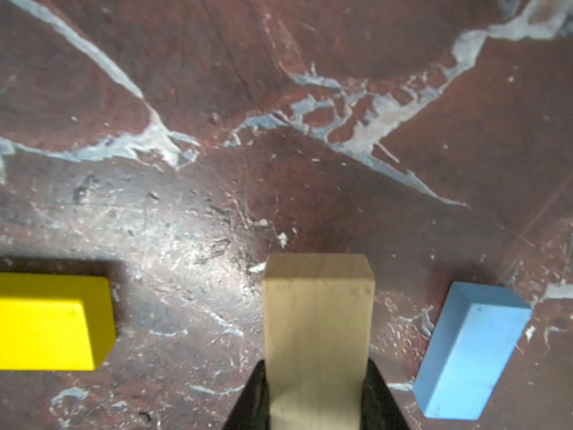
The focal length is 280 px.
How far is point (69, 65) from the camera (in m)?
0.08
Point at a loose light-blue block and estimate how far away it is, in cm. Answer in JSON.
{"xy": [472, 348], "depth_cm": 11.6}
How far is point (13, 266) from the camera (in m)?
0.10
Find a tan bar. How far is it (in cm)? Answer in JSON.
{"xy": [319, 315], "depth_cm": 7.4}
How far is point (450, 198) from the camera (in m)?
0.11
